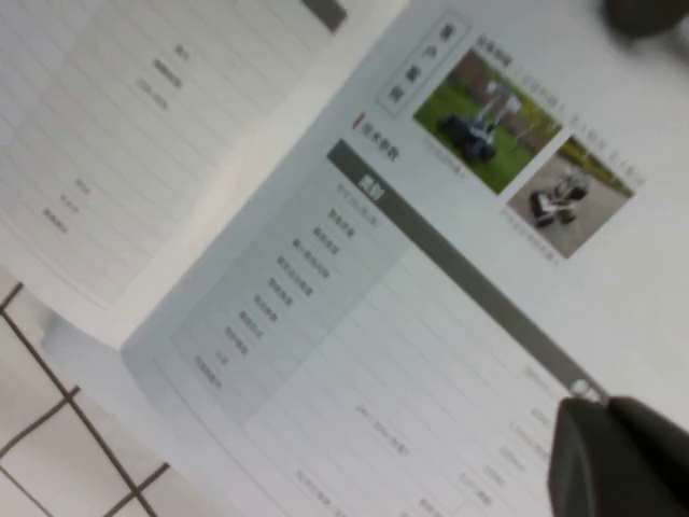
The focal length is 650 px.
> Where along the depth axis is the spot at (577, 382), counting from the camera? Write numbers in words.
twenty centimetres
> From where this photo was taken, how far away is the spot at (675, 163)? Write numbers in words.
nineteen centimetres
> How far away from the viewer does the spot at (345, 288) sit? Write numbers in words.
twenty-two centimetres
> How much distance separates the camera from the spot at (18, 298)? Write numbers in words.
twenty-seven centimetres
